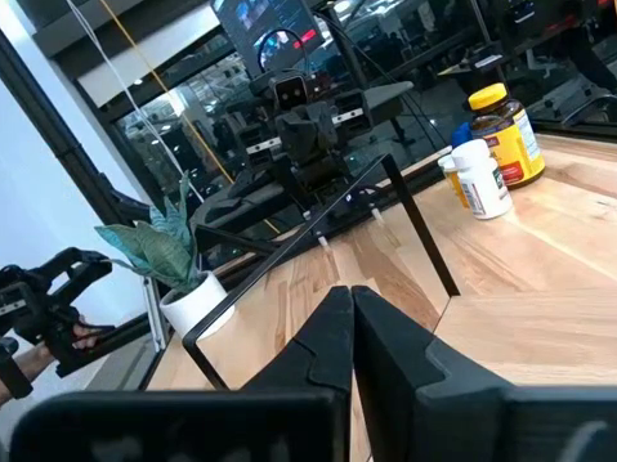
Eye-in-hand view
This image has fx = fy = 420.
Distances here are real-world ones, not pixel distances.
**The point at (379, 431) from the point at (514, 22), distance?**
2387mm.

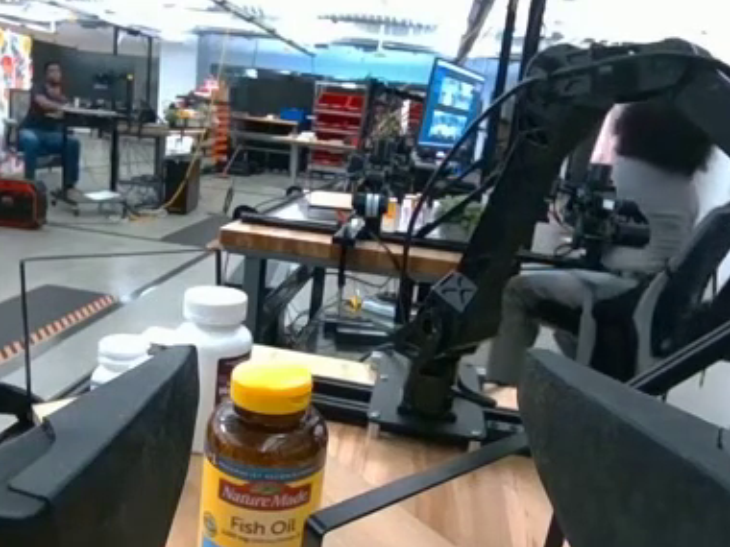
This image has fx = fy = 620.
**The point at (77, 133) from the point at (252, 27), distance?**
1802mm.

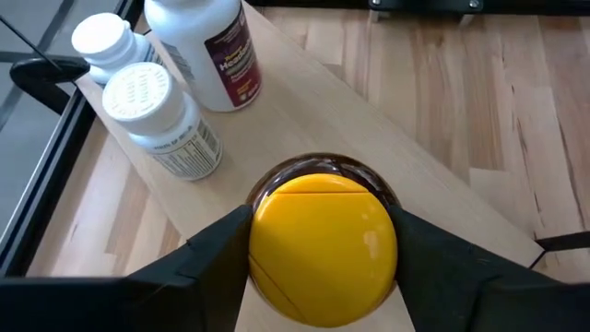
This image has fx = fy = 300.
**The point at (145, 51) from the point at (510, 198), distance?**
334mm.

